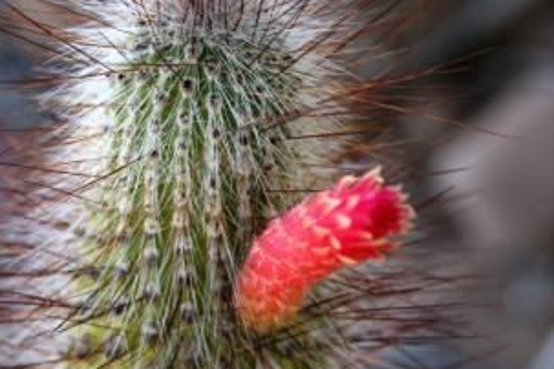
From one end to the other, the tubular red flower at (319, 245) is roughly three centimetres.
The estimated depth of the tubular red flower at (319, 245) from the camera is thirty-four centimetres.
